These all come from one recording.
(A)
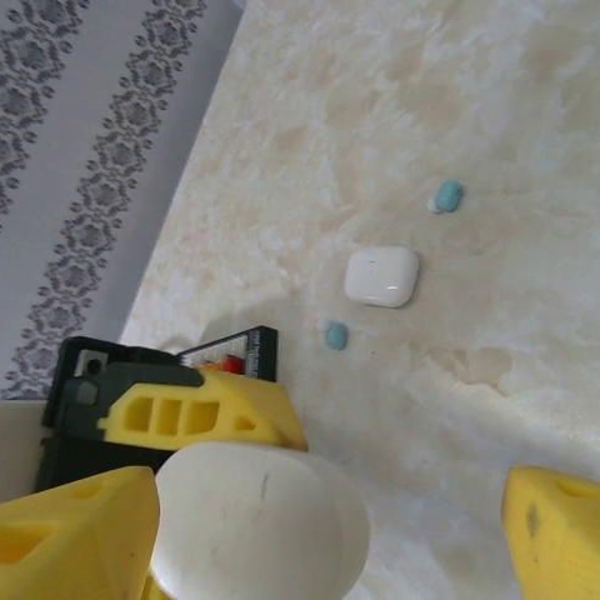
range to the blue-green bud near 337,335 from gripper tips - 29cm
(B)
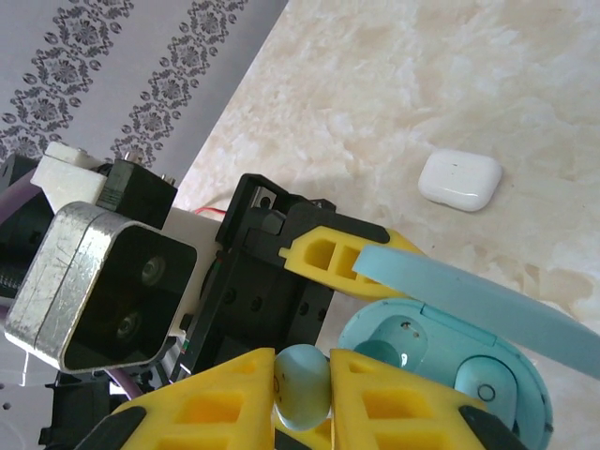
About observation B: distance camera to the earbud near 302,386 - 9cm
